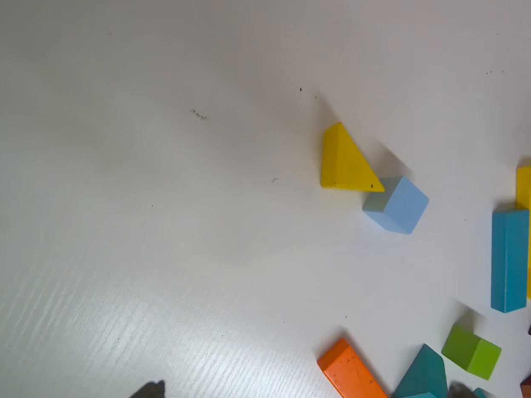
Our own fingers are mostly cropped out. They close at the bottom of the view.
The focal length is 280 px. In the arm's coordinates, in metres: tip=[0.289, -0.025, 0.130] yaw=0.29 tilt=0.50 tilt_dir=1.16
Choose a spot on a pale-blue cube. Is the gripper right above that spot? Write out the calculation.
Pale-blue cube: at (395, 207)
Spot straight below the gripper: (250, 295)
Gap right in the picture ~ 0.097 m
Gap up in the picture ~ 0.060 m
Picture right, in the arm's axes = (cos(yaw), sin(yaw)) = (cos(0.29), sin(0.29)) = (0.958, 0.286)
Picture up, in the arm's axes = (-sin(yaw), cos(yaw)) = (-0.286, 0.958)
Move = gap right * picture right + gap up * picture up = 0.097 * (0.958, 0.286) + 0.060 * (-0.286, 0.958) = (0.076, 0.085) m
Goal = tip + move = (0.289, -0.025) + (0.076, 0.085) = (0.365, 0.060) m
Length of the move = sqrt(0.076**2 + 0.085**2) = 0.114 m
Lined up (within 0.02 m)? 0.114 >= 0.02, so no
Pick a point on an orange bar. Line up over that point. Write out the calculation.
Orange bar: at (344, 369)
Spot straight below the gripper: (250, 295)
Gap right in the picture ~ 0.070 m
Gap up in the picture ~ -0.059 m
Picture right, in the arm's axes = (cos(yaw), sin(yaw)) = (cos(0.29), sin(0.29)) = (0.958, 0.286)
Picture up, in the arm's axes = (-sin(yaw), cos(yaw)) = (-0.286, 0.958)
Move = gap right * picture right + gap up * picture up = 0.070 * (0.958, 0.286) + (-0.059) * (-0.286, 0.958) = (0.084, -0.037) m
Goal = tip + move = (0.289, -0.025) + (0.084, -0.037) = (0.373, -0.062) m
Length of the move = sqrt(0.084**2 + (-0.037)**2) = 0.092 m
Lined up already (within 0.02 m)? 0.092 >= 0.02, so no
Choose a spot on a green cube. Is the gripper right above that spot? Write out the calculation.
Green cube: at (474, 353)
Spot straight below the gripper: (250, 295)
Gap right in the picture ~ 0.185 m
Gap up in the picture ~ -0.057 m
Picture right, in the arm's axes = (cos(yaw), sin(yaw)) = (cos(0.29), sin(0.29)) = (0.958, 0.286)
Picture up, in the arm's axes = (-sin(yaw), cos(yaw)) = (-0.286, 0.958)
Move = gap right * picture right + gap up * picture up = 0.185 * (0.958, 0.286) + (-0.057) * (-0.286, 0.958) = (0.194, -0.002) m
Goal = tip + move = (0.289, -0.025) + (0.194, -0.002) = (0.483, -0.027) m
Length of the move = sqrt(0.194**2 + (-0.002)**2) = 0.194 m
Lined up (within 0.02 m)? 0.194 >= 0.02, so no
